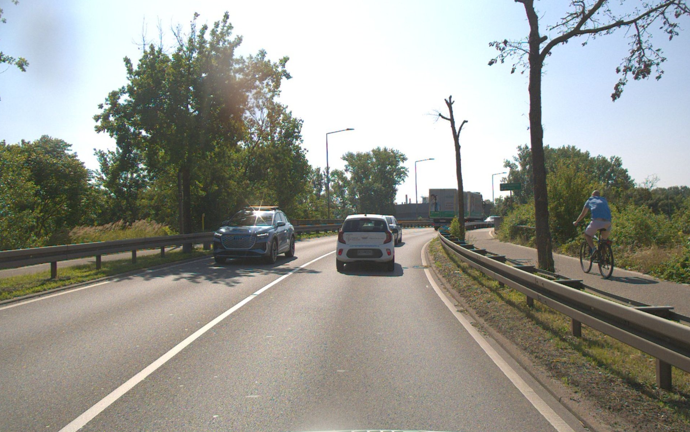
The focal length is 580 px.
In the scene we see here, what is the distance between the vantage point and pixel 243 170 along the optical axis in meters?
40.0

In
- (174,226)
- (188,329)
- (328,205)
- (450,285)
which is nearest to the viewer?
(188,329)

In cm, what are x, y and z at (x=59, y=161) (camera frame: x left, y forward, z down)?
(1322, 2725, -240)

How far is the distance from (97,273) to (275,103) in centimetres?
2701

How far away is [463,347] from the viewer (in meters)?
6.70

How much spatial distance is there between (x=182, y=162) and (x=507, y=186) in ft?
49.1

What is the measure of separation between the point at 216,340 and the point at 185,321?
143 cm

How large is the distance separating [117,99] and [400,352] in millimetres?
17379

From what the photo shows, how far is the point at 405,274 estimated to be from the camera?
48.3 ft

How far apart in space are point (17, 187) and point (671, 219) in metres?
22.9

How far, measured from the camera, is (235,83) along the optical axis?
22.1 m

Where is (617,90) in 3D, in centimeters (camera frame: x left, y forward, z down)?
(-467, 997, -205)

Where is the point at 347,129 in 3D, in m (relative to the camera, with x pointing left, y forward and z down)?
(-0.22, 52.33, -7.36)

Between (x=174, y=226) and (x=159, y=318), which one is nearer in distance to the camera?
(x=159, y=318)

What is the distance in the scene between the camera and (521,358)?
610cm

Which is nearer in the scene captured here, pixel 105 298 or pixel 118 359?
pixel 118 359

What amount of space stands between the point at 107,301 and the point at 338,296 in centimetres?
405

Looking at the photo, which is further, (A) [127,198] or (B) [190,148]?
(A) [127,198]

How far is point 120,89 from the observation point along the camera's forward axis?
20929 mm

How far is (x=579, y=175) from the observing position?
1934 centimetres

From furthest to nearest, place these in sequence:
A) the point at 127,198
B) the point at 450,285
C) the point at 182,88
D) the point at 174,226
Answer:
the point at 127,198 > the point at 174,226 > the point at 182,88 > the point at 450,285

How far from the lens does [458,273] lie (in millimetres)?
13447

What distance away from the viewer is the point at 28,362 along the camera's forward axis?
19.8 feet
